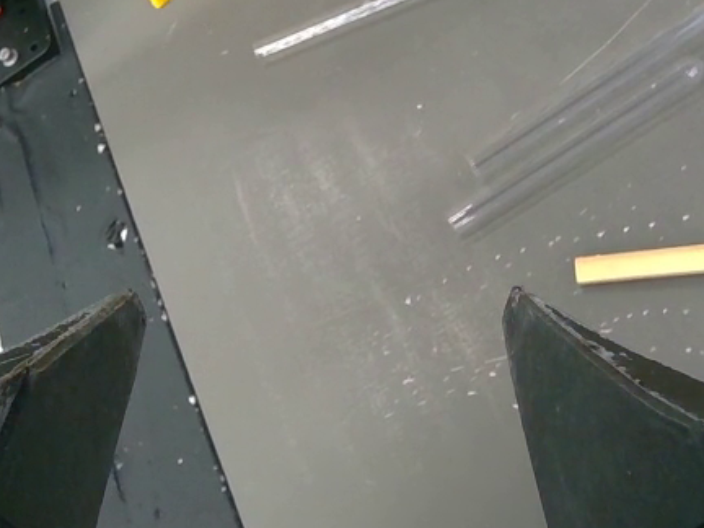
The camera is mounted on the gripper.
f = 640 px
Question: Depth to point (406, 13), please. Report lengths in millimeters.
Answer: 376 millimeters

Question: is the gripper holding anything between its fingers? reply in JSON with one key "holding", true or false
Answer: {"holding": false}

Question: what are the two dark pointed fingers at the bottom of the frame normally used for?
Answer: They're used for gripping and picking up objects.

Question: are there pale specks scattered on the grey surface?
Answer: Yes, lots of them

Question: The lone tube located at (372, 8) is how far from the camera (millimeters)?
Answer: 385 millimeters

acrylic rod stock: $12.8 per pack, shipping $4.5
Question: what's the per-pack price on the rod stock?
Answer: $12.8 per pack

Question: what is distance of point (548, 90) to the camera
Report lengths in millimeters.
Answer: 340 millimeters

